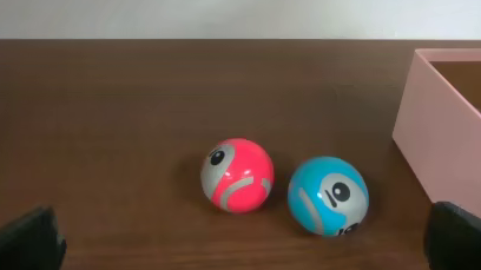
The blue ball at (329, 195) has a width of 5.7 centimetres.
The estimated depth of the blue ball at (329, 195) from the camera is 26.7 centimetres.
